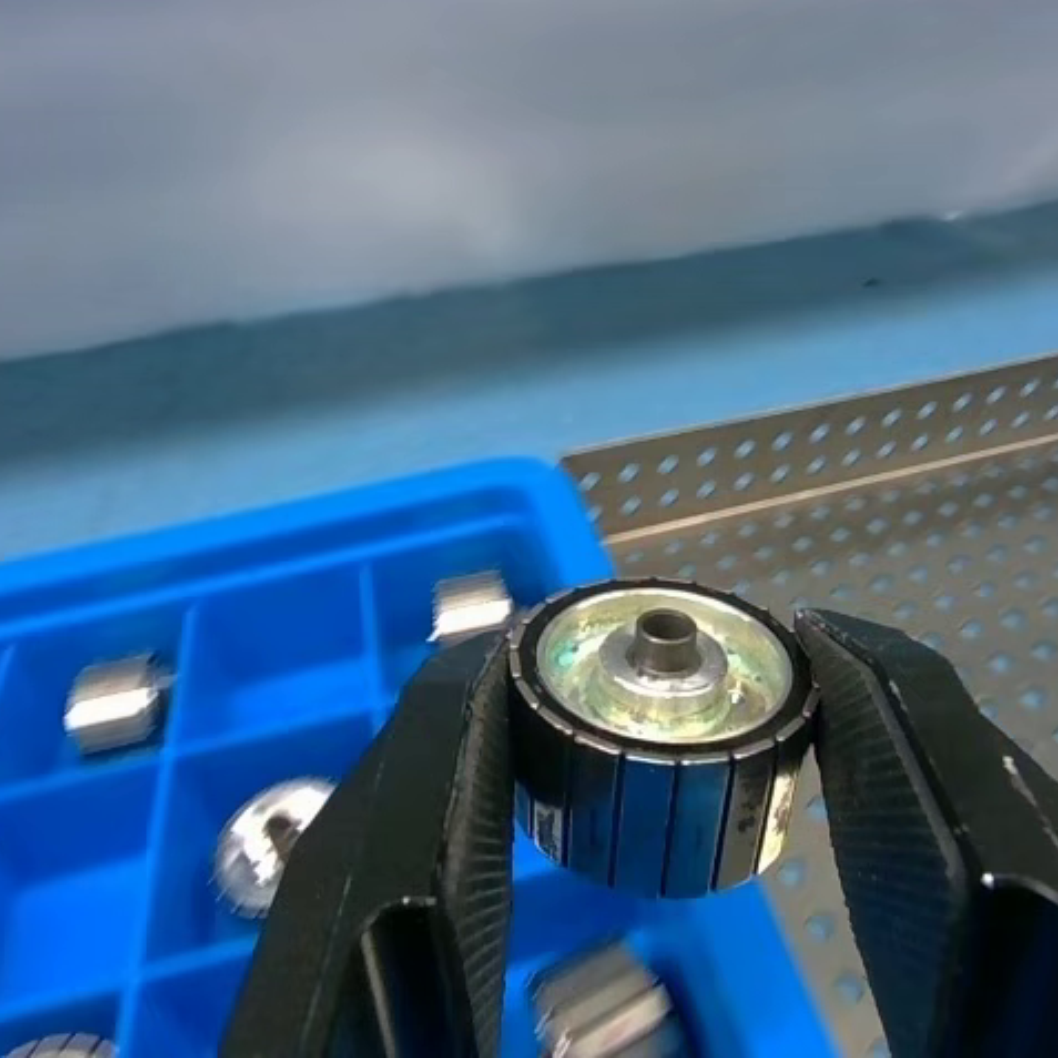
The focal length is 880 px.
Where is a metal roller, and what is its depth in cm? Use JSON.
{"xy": [664, 702], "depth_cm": 8.8}
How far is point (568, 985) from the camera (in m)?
0.175
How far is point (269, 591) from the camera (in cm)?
28.1
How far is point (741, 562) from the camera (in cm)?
33.7
